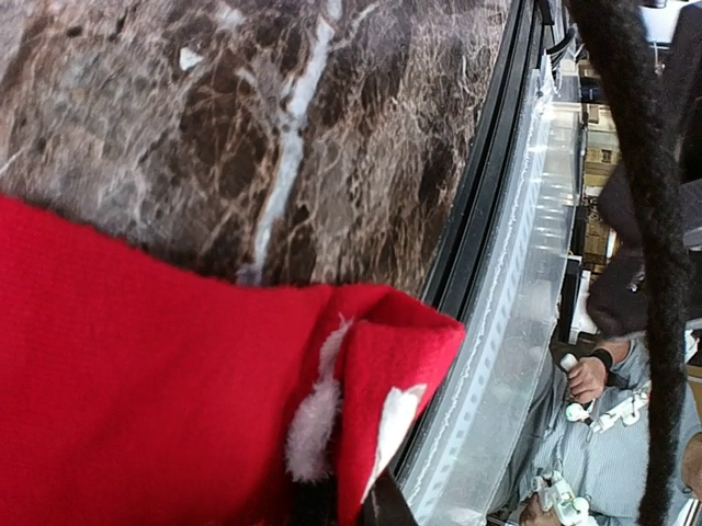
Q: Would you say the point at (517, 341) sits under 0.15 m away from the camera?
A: No
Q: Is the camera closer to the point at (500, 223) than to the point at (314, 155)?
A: No
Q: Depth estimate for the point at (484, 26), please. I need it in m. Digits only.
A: 0.141
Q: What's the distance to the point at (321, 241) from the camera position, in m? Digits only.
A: 0.080
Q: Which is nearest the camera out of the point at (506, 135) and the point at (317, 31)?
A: point at (317, 31)
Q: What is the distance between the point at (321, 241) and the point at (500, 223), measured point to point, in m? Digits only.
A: 0.138
